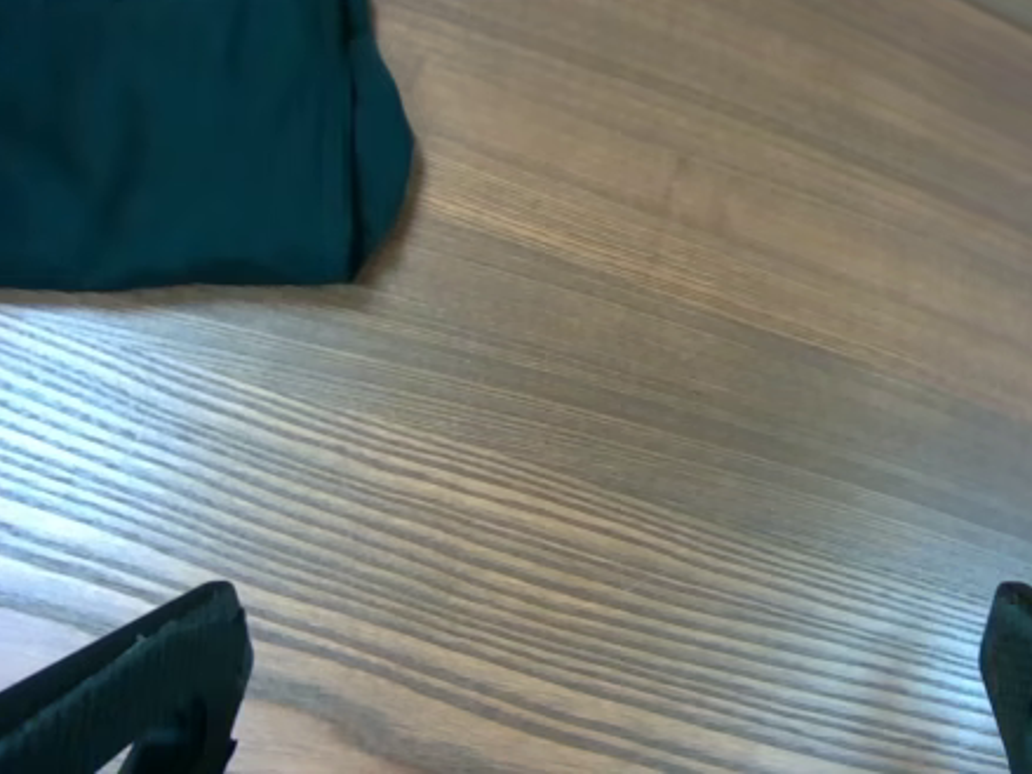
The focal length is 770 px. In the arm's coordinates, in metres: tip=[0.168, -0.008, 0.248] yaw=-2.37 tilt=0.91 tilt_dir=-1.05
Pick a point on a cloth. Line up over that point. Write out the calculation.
Cloth: at (137, 123)
Going straight down, the gripper lands at: (427, 668)
Gap right in the picture ≈ -0.160 m
Gap up in the picture ≈ 0.230 m
Picture right, in the arm's axes = (cos(yaw), sin(yaw)) = (cos(-2.37), sin(-2.37)) = (-0.717, -0.697)
Picture up, in the arm's axes = (-sin(yaw), cos(yaw)) = (0.697, -0.717)
Move = gap right · picture right + gap up · picture up = -0.160 · (-0.717, -0.697) + 0.230 · (0.697, -0.717) = (0.275, -0.053) m
Target = tip + move = (0.168, -0.008) + (0.275, -0.053) = (0.443, -0.061) m
Length of the move = √(0.275² + (-0.053)²) = 0.280 m
Lined up to begin with (within 0.02 m)? 0.280 ≥ 0.02, so no
